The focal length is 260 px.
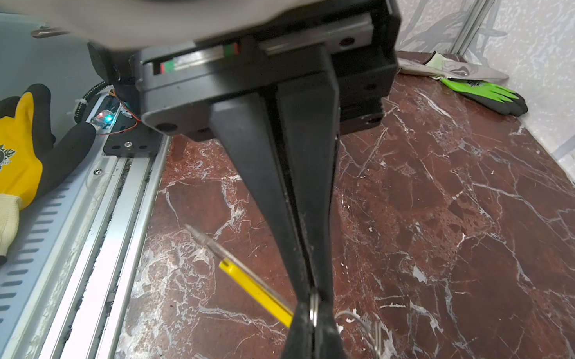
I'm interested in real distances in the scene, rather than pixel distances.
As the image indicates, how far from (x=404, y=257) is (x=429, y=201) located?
0.108 m

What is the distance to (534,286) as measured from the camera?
330mm

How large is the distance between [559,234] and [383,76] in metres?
0.479

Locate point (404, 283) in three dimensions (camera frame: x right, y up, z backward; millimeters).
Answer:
(146, -120, -324)

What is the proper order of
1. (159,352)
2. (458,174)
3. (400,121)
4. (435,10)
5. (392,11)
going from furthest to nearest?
(435,10)
(400,121)
(458,174)
(159,352)
(392,11)

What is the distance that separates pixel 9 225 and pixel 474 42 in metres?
0.992

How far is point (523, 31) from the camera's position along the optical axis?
0.549 metres

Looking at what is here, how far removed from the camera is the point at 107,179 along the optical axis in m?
0.378

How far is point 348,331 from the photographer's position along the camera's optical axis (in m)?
0.292

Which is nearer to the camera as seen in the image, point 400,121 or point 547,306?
point 547,306

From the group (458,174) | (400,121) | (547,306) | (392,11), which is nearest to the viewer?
(392,11)

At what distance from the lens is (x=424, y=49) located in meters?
0.736

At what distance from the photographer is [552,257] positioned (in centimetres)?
35.5

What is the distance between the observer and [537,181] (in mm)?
436

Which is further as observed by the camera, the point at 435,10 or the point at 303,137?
the point at 435,10

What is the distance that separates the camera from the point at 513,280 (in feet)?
1.091

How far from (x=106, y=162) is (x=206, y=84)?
374 mm

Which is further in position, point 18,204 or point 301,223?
point 18,204

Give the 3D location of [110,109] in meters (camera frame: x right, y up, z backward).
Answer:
(-0.287, 0.110, -0.453)

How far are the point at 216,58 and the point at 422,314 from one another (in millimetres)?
335

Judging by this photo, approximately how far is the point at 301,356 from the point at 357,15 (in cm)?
10.4

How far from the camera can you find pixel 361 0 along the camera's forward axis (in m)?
0.089

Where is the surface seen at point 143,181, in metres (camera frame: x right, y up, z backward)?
(-0.198, -0.001, -0.387)
